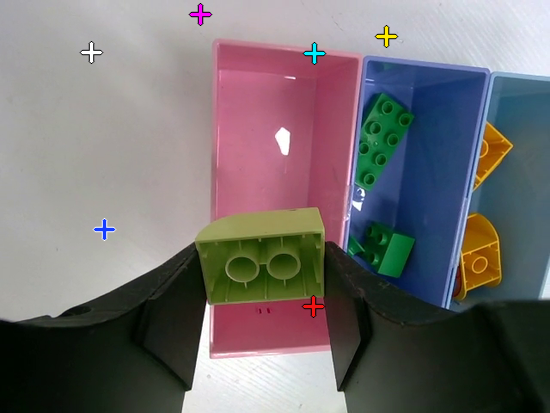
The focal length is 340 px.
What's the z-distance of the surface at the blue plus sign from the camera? 233 mm
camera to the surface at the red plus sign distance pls 239 mm
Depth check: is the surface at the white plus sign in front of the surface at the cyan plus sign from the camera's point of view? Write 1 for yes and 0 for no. 0
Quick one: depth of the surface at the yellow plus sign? 237 mm
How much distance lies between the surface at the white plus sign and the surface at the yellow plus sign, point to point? 197 mm
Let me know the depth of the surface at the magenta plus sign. 213 mm
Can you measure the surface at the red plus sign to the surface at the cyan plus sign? 163 mm
